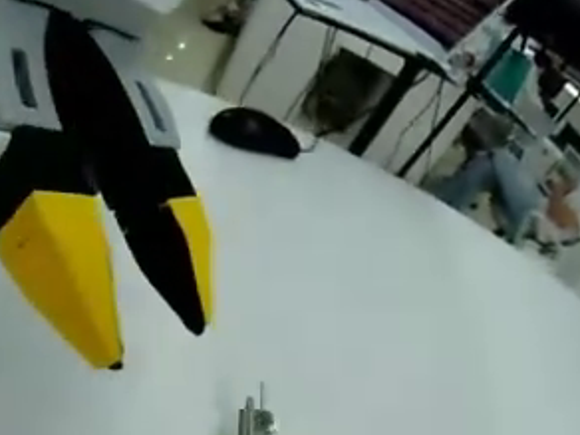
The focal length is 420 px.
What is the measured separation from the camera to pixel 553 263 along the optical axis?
198.2 centimetres

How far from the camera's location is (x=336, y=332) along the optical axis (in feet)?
1.114

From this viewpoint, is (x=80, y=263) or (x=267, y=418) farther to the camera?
(x=267, y=418)

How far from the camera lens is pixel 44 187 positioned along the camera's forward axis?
0.093m

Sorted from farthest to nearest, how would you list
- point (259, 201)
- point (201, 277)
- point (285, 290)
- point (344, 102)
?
point (344, 102) → point (259, 201) → point (285, 290) → point (201, 277)

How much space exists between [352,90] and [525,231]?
1.286m

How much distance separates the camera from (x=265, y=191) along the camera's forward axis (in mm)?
436

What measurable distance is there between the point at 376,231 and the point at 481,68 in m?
1.598

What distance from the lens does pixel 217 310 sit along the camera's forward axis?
0.297 m

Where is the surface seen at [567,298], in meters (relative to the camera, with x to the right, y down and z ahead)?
(0.603, 0.131, 0.755)

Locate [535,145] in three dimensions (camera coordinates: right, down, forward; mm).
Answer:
(1694, -591, 2551)

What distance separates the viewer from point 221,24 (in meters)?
3.338

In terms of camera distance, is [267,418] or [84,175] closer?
[84,175]

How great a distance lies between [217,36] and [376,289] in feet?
10.652

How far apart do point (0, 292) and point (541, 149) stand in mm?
3092

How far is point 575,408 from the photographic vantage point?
0.483m

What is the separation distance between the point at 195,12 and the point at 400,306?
3795 mm

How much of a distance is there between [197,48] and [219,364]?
292.4 centimetres

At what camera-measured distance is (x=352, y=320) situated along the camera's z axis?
0.359 m

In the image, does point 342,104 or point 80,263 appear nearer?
point 80,263

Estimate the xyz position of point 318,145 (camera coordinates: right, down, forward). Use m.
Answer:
(0.041, -0.101, 0.582)

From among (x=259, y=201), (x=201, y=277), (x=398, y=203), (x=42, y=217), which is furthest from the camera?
(x=398, y=203)

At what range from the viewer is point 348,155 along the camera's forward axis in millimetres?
605
